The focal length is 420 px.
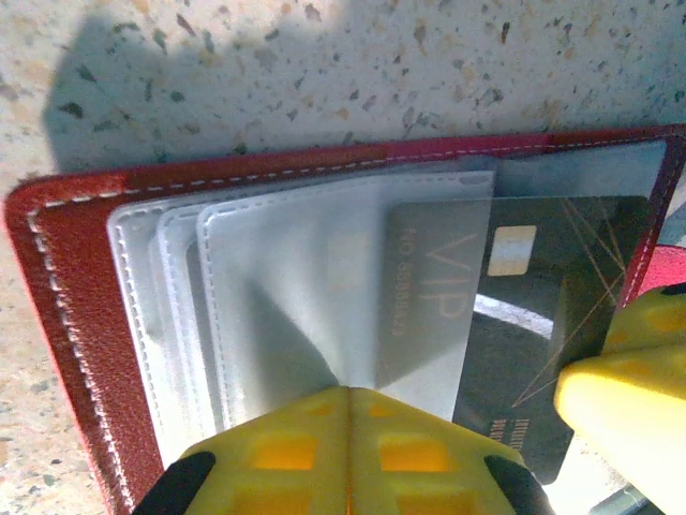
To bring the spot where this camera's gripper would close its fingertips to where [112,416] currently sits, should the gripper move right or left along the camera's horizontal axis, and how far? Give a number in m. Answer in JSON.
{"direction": "left", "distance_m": 0.043}

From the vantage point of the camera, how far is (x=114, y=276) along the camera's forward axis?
6.4 cm

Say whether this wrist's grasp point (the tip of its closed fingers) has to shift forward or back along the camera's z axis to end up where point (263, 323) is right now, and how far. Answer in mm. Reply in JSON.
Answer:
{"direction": "back", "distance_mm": 18}

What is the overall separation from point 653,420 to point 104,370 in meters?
0.11

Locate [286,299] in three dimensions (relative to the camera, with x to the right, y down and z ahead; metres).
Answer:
(-0.010, 0.008, 0.075)

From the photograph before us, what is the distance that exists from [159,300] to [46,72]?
3.5 cm

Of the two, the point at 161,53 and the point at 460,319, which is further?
the point at 460,319

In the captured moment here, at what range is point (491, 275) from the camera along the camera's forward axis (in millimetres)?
85

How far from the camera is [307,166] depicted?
7.1 cm

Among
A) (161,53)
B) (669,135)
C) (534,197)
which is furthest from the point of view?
(669,135)

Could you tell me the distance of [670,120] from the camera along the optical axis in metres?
0.12

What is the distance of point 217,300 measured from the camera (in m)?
0.07

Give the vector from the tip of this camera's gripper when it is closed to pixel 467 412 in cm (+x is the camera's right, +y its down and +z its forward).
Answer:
(3.0, 0.4, 1.0)

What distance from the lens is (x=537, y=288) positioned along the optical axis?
0.09 metres

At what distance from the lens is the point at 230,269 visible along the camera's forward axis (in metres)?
0.07

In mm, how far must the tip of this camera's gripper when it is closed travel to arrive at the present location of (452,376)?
25

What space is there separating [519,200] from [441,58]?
0.099 ft

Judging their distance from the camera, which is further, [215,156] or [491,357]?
[491,357]

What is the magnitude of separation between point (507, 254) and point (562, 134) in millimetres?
35

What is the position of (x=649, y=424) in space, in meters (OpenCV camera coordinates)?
(0.063, 0.035, 0.086)

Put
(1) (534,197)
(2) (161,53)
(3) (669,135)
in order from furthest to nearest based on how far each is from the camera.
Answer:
(3) (669,135) → (1) (534,197) → (2) (161,53)

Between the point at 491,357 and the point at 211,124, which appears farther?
the point at 491,357

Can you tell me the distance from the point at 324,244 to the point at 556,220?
0.05m

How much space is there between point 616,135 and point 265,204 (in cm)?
9.3

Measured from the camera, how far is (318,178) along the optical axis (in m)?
0.07

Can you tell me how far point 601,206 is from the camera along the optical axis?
82mm

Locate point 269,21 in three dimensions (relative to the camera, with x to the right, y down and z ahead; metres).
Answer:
(-0.011, -0.035, 0.061)
